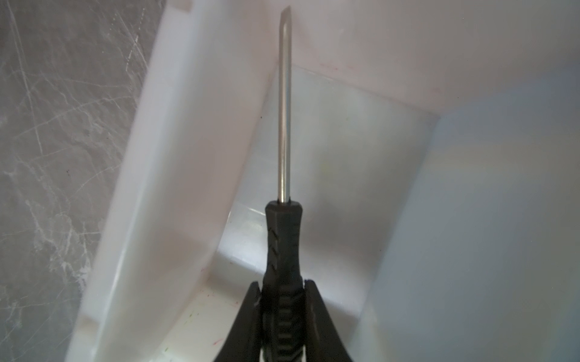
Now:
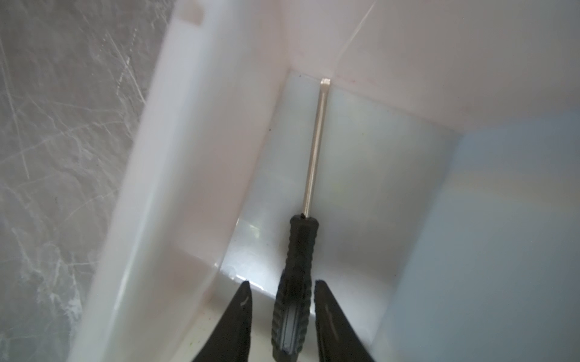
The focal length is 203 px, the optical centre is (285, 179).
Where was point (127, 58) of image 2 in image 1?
[135, 36]
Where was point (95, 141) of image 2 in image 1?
[104, 116]
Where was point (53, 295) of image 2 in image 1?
[64, 263]
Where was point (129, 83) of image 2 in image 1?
[137, 60]
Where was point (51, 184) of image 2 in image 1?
[64, 157]
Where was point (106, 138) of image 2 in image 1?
[115, 113]
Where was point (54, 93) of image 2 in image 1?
[67, 71]
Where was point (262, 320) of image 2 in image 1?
hidden
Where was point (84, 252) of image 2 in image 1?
[94, 222]
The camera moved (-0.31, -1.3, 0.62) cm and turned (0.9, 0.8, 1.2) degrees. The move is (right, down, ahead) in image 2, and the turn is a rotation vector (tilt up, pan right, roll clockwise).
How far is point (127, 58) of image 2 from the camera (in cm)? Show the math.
In image 1: (135, 36)
Lens distortion: small, but non-square pixels can throw off triangulation
Depth: about 13.2 cm
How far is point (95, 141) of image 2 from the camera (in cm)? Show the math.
In image 1: (104, 116)
Lens distortion: small
Corrected for the turn = (104, 116) rotated by (-0.9, -0.8, -1.2) degrees = (98, 123)
Disparity in y = 123 - 141 = -18 px
Pixels from centre = 123 - 179 = -56 px
Depth = (focal length * move down - pixels from centre * move ahead) / disparity = (203 * (-1.3) - (-56) * 0.62) / (-18) = (-263.9 - (-34.72)) / (-18) = -229.18 / (-18) = 12.7 cm
